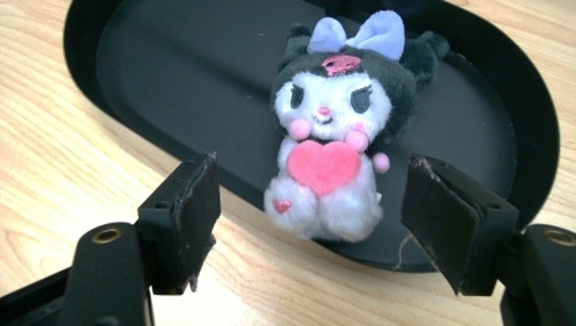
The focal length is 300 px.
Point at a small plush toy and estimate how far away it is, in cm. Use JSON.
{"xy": [348, 83], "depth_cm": 13.7}
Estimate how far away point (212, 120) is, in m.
0.193
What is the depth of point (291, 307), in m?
0.159
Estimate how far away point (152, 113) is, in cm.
19.8
